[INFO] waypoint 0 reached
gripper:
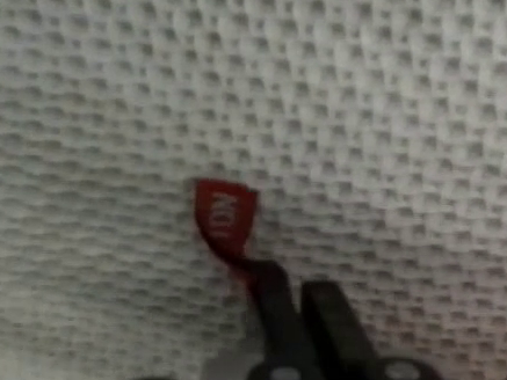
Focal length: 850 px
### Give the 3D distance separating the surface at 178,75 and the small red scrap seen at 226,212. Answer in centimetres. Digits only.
3

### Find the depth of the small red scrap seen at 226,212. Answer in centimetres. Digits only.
17

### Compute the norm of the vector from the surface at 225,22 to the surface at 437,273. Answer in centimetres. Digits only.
7

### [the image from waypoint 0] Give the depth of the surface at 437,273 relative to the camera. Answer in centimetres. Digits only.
18

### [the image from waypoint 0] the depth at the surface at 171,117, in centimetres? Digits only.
17

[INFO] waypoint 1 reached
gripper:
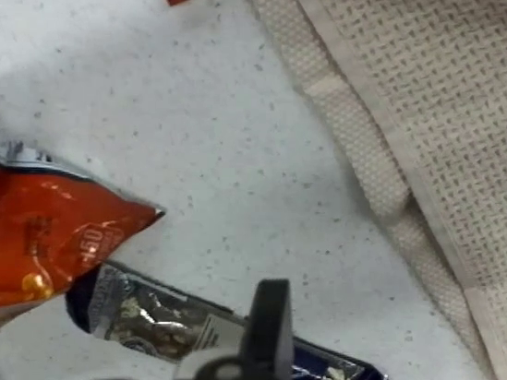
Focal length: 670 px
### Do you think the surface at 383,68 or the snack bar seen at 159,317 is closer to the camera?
surface at 383,68

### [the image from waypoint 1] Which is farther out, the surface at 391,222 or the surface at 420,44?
surface at 391,222

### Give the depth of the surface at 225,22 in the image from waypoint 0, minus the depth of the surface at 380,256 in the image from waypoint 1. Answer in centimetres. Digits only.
-15

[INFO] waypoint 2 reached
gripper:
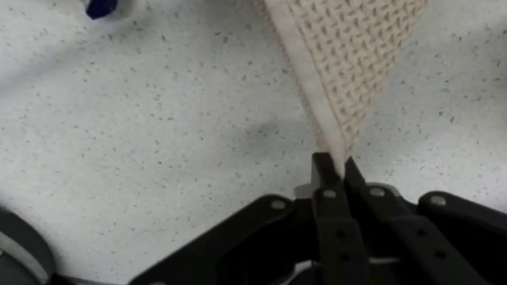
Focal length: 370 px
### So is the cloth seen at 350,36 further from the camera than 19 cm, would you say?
No

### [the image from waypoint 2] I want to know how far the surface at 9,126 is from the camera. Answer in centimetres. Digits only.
24

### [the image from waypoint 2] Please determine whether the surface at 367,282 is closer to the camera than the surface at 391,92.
Yes

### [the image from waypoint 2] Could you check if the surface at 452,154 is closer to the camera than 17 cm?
No

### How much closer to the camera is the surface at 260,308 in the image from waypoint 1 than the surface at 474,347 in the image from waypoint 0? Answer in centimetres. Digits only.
5

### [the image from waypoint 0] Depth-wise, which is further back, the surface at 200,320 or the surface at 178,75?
surface at 200,320

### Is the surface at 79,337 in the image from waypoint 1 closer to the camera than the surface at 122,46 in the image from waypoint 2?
No

